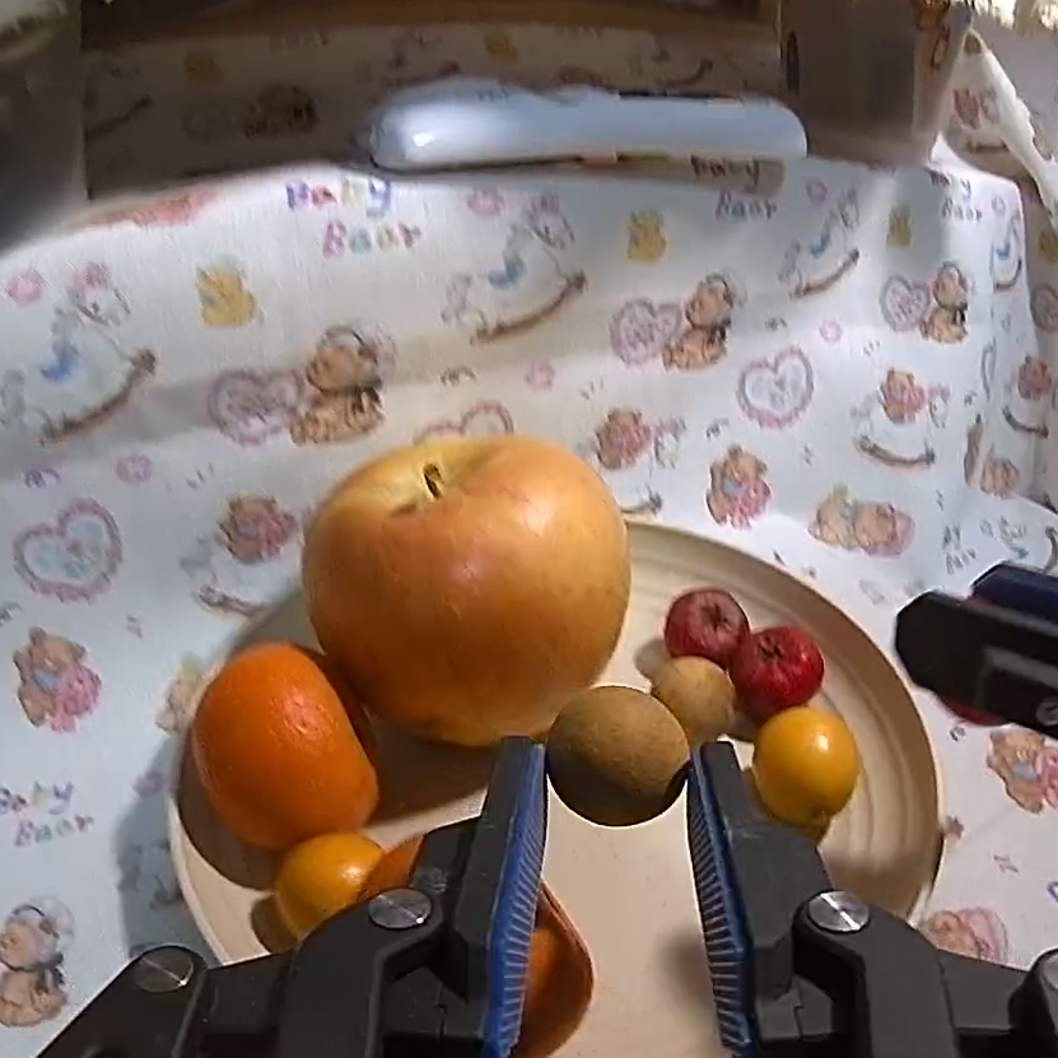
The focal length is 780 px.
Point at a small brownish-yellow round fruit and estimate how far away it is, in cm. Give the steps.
Location: (614, 741)
Opposite edges: (548, 756), (688, 756)
Size in pixels = 688 - 548 = 140 px
Real size: about 2.2 cm
Distance = focal length * real size / size in pixels = 780 * 2.2 / 140 = 12.3 cm
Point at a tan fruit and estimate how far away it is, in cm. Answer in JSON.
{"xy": [466, 574], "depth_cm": 16.5}
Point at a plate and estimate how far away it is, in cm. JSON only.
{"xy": [643, 1050], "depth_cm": 13.6}
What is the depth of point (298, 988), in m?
0.07
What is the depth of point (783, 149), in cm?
22.6
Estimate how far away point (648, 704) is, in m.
0.12
